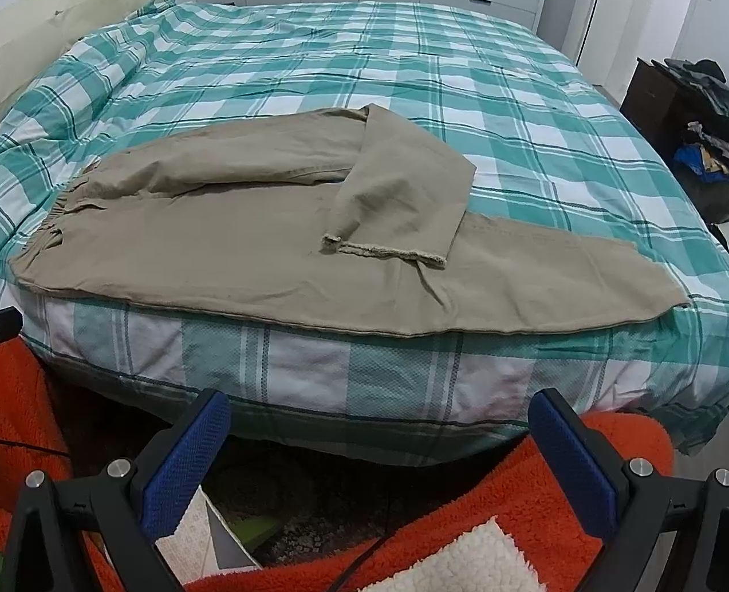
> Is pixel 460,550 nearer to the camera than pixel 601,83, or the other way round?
Pixel 460,550.
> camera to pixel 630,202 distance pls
45.0 centimeters.
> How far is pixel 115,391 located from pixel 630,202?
81.2 centimeters.
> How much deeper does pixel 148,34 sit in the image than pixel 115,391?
42.1 centimeters.
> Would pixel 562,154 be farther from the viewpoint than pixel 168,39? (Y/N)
N.
